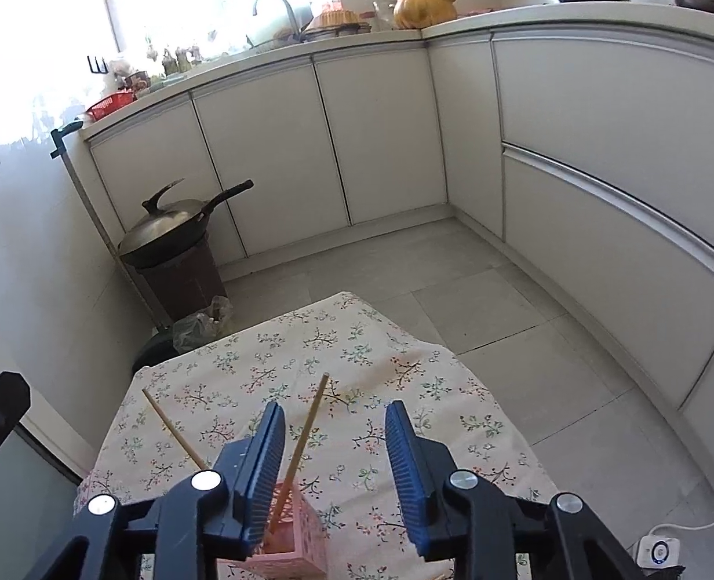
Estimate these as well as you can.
viewer distance to the spot at (x=203, y=256) = 39.8 inches
the spot at (x=231, y=139) z distance from camera = 41.6 inches
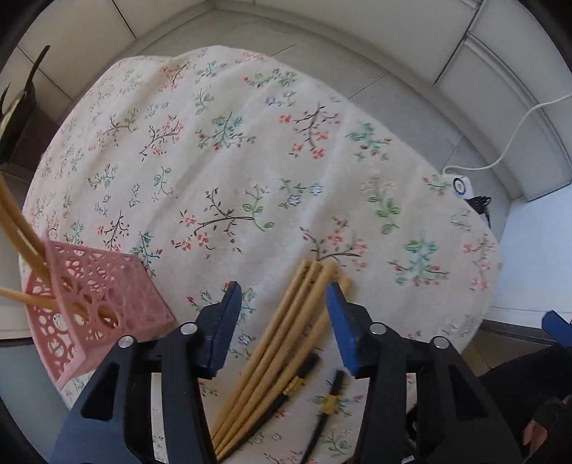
viewer distance to the spot at (x=105, y=159) = 7.2 inches
the spot at (x=264, y=93) z distance from camera = 7.3 inches
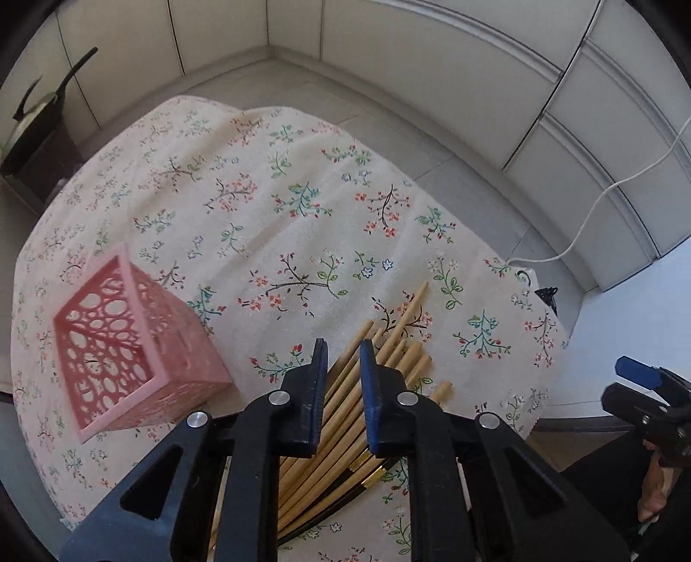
viewer distance to the spot at (x=247, y=161) = 10.0 inches
the spot at (x=239, y=193) z distance from camera = 9.3 inches
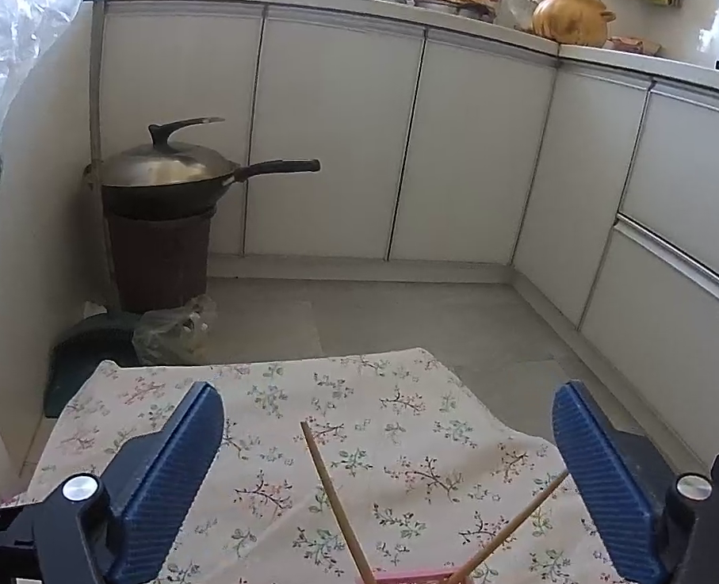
viewer distance to the spot at (x=657, y=273) = 35.1 inches
the spot at (x=693, y=202) z distance from camera = 30.9 inches
